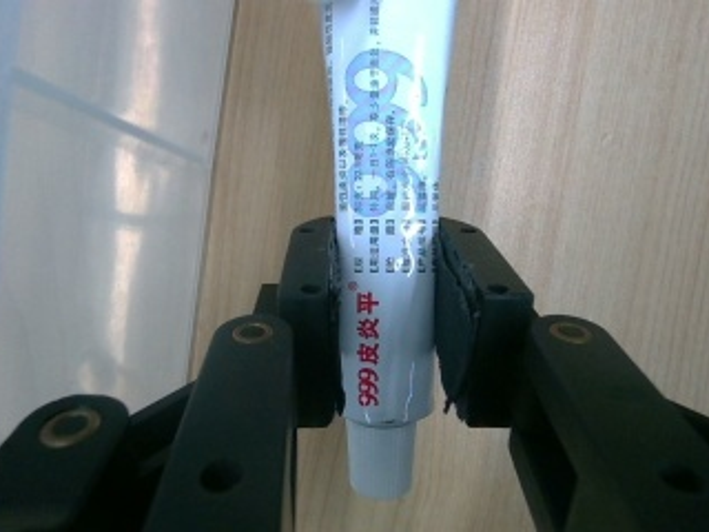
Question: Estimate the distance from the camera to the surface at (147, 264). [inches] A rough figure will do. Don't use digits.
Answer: Six inches.

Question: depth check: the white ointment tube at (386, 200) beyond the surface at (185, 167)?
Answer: No.

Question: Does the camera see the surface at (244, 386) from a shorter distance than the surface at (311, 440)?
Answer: Yes.

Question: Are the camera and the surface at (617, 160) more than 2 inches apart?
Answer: Yes.

